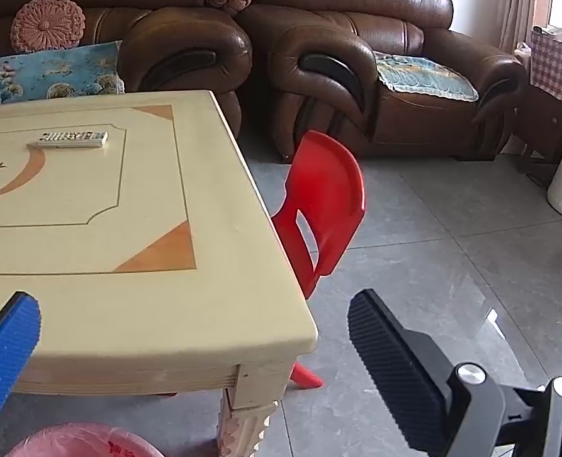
The scene depth at the surface at (208,364) is 38 cm.
The camera is separated from the surface at (163,355) by 36 cm.
In camera coordinates, the red chair near (320,202) has a depth of 75 cm.
The surface at (234,269) sits 47 cm from the camera.
